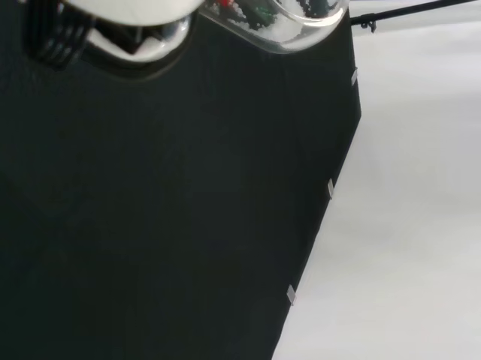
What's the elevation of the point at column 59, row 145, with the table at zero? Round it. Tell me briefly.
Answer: Its height is 0 cm.
